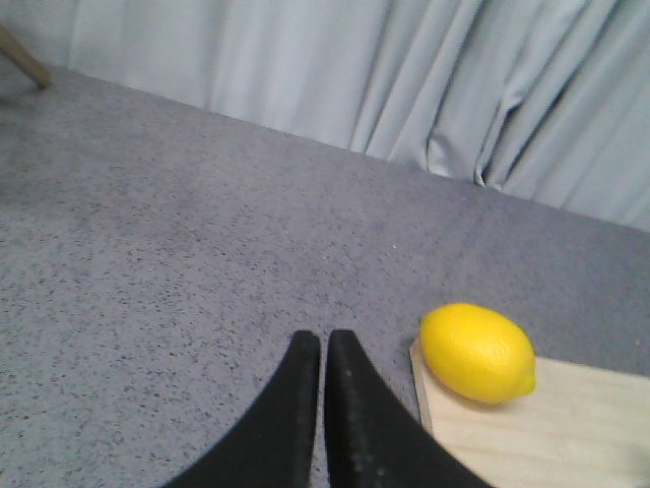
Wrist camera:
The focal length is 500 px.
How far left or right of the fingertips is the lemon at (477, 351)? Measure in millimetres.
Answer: Just about 110 mm to the right.
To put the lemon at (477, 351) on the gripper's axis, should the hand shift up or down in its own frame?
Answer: Shift down.
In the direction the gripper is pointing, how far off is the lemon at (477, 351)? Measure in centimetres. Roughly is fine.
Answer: Roughly 20 cm ahead of the tips.
